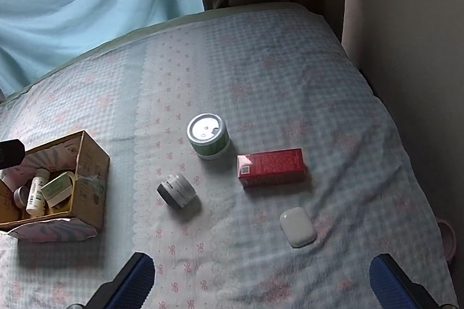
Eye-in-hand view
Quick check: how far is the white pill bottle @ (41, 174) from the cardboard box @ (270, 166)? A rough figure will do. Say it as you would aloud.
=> Fifty-two centimetres.
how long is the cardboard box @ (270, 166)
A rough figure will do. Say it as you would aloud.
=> Ten centimetres.
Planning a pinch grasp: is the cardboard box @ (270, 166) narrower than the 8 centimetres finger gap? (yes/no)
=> Yes.
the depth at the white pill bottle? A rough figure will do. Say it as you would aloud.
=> Forty-three centimetres.
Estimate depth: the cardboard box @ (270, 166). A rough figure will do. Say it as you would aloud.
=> Thirty-nine centimetres.
